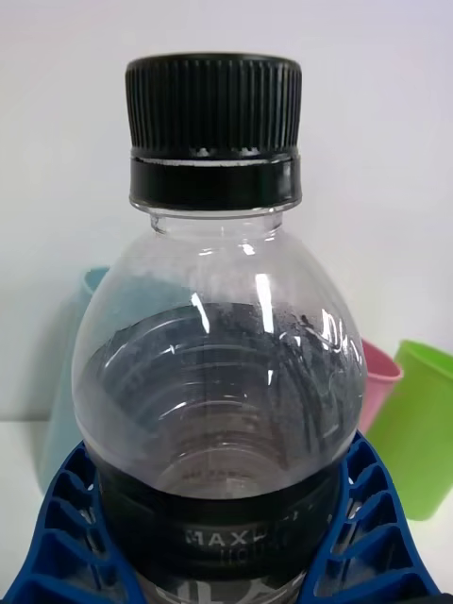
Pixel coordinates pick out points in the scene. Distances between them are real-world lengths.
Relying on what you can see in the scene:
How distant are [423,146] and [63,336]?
23.72 inches

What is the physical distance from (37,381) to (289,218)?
391 millimetres

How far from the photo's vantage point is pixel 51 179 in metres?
0.37

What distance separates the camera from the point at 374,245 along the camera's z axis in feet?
2.04

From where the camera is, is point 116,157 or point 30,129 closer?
point 30,129

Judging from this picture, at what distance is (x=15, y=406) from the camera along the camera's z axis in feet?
1.46

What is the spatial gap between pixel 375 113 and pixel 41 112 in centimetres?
43.1

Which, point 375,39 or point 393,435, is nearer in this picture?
point 375,39

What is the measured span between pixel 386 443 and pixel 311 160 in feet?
1.39

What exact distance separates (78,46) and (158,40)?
78 millimetres

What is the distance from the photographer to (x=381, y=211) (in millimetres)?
600

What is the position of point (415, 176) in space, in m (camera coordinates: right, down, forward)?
(0.313, -0.209, 0.604)

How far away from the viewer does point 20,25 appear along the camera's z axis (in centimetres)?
31.7

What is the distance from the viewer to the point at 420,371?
520 millimetres

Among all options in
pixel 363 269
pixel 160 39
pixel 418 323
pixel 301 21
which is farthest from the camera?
pixel 418 323

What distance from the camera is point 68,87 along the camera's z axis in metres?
0.35

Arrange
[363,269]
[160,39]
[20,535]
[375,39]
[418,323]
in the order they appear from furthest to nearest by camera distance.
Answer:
[418,323]
[363,269]
[375,39]
[160,39]
[20,535]

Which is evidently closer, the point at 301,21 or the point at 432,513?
the point at 301,21

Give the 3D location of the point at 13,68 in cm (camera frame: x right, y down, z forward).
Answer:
(-18.7, -20.9, 32.6)

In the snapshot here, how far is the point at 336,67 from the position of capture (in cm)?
46.5

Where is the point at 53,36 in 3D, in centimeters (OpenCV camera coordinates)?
(-15.4, -24.0, 32.9)

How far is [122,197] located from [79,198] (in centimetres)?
4.4

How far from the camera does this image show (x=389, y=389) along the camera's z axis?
0.39 m
